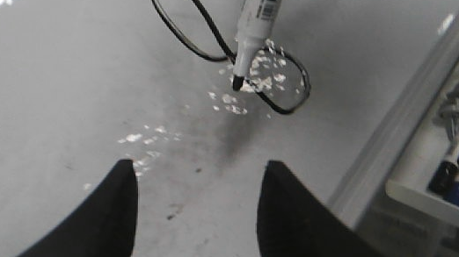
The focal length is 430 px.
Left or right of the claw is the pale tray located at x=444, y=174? Easy: right.
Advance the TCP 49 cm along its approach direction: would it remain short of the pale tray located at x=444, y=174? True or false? False
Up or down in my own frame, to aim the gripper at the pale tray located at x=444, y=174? The gripper should go down.
